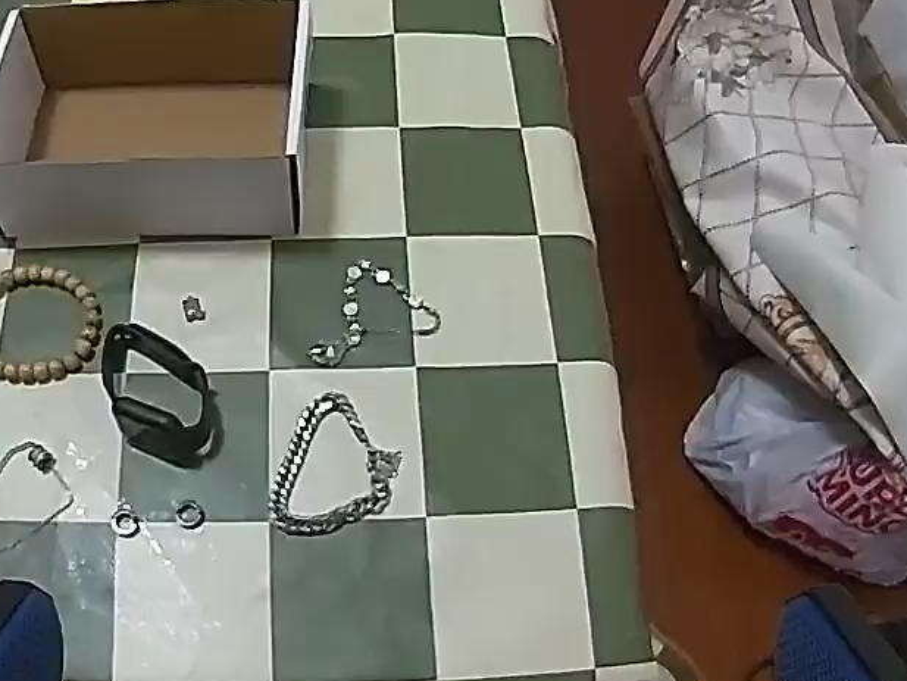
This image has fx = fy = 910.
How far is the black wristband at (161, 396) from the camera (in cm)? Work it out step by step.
Real size ≈ 7.9 cm
Edge pixels: (138, 325), (186, 469)
Size in pixels = √((186 − 138)² + (469 − 325)²) = 152 px
Depth = focal length × real size ÷ size in pixels = 910 × 7.9 ÷ 152 = 47.3 cm
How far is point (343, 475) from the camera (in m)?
0.448
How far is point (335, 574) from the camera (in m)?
0.425
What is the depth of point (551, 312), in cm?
49.8
